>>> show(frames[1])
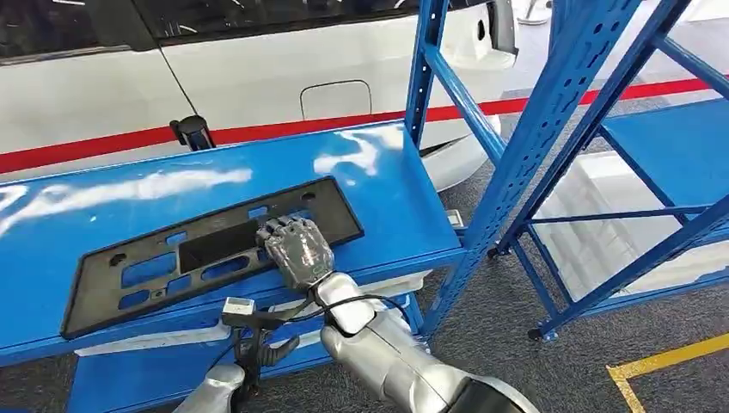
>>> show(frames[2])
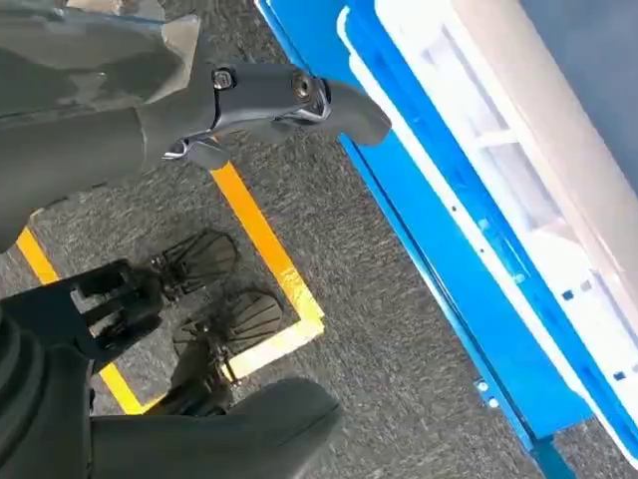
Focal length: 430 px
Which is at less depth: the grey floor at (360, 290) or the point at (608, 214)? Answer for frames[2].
the point at (608, 214)
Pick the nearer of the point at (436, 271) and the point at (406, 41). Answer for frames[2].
the point at (406, 41)
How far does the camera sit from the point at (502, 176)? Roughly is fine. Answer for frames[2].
0.24 m
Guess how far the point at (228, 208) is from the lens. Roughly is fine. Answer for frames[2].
0.74 m
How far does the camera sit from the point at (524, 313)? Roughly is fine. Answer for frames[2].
0.47 m
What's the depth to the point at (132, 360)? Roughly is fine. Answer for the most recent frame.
0.79 m
